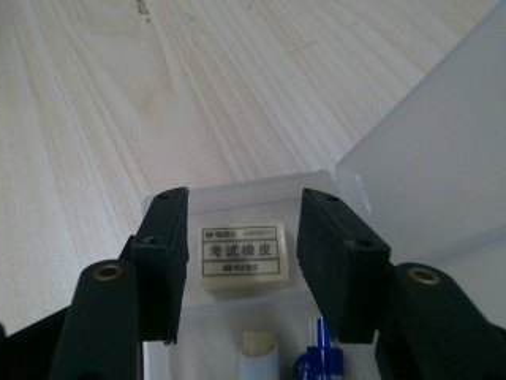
Query: How wide is the small white eraser at [241, 249] from the gripper's point of view?
A: 31 millimeters B: 61 millimeters
Result: A
Query: how far between the blue pen at [318, 364] and the small white eraser at [241, 249]
A: 44 millimeters B: 11 millimeters C: 22 millimeters D: 5 millimeters
Result: A
